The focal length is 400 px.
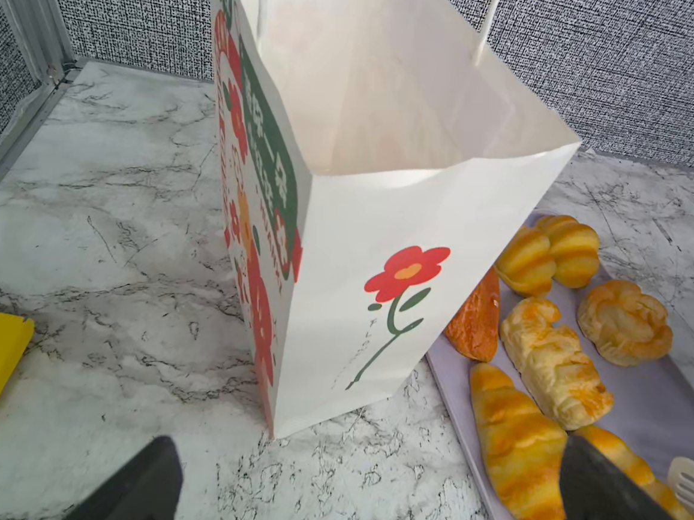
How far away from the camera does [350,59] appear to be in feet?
1.029

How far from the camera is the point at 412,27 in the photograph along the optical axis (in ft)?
0.762

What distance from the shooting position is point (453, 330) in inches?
14.86

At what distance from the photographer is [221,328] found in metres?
0.363

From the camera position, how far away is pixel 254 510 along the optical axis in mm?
298

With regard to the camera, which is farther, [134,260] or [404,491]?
[134,260]

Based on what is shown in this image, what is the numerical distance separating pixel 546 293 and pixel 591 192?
24.1 centimetres

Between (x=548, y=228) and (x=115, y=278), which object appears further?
(x=548, y=228)

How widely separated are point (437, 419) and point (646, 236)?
42.5 cm

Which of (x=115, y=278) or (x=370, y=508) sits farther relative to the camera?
(x=115, y=278)

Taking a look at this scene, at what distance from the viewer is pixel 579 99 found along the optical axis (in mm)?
612

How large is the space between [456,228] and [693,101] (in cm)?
72.7

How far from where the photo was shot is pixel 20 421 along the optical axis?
0.302 meters

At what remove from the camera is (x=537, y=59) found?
56.5 centimetres

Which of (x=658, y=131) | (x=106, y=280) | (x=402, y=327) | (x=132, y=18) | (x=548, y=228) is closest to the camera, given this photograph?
(x=402, y=327)

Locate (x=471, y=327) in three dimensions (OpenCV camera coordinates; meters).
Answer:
(0.117, 0.058, 0.374)

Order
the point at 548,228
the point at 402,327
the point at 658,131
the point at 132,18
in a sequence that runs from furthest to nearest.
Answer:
the point at 658,131
the point at 132,18
the point at 548,228
the point at 402,327

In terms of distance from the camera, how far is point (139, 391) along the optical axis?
1.068 ft

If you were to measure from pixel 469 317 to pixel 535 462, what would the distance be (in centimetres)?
11.8

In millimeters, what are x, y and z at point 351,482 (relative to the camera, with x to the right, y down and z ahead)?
(5, 158, 319)

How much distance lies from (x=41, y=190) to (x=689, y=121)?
92.6 centimetres

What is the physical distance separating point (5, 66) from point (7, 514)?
1.540 ft

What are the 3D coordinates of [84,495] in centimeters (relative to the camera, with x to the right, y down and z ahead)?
(-17.4, 14.5, 28.7)
